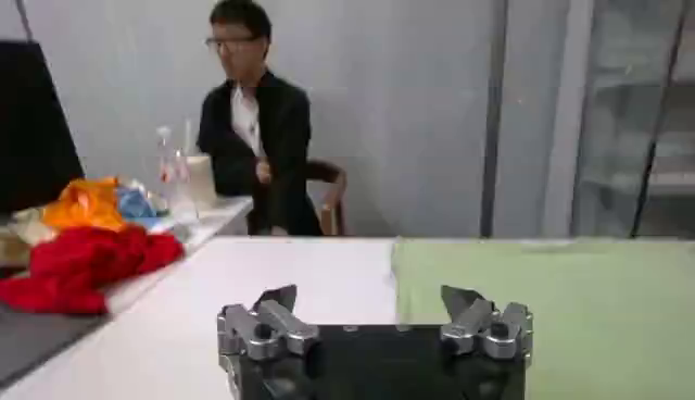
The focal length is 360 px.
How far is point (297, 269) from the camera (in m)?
0.623
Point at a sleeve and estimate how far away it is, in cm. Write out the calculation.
Position in the image: (288, 186)
Edges: (284, 228), (294, 102)
Span in pixels = sqrt((294 - 284)**2 + (228 - 102)**2) = 126 px
Real span ~ 37.1 cm
Depth = focal length * real span / span in pixels = 360 * 37.1 / 126 = 106.0 cm
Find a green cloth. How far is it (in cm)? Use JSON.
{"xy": [606, 291], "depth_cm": 51.2}
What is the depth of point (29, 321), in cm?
49.4
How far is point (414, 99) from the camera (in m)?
1.821
